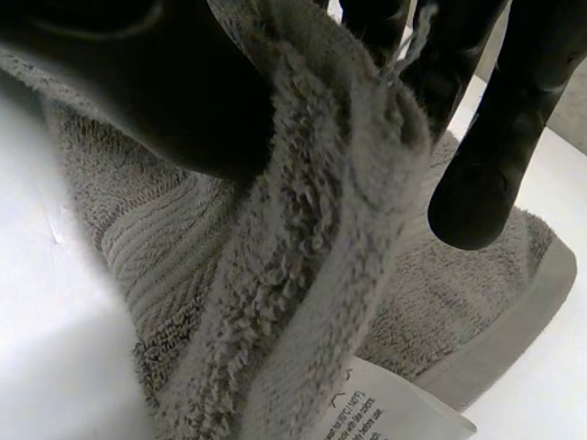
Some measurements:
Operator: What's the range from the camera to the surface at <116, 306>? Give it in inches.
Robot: Maybe 7 in.
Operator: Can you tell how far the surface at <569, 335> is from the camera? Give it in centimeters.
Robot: It's 28 cm away.
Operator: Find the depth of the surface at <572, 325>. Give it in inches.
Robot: It's roughly 11 in from the lens.
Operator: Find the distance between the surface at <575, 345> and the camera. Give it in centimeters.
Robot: 27 cm or so.
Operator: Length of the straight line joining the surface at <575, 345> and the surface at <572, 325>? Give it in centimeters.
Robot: Roughly 2 cm.
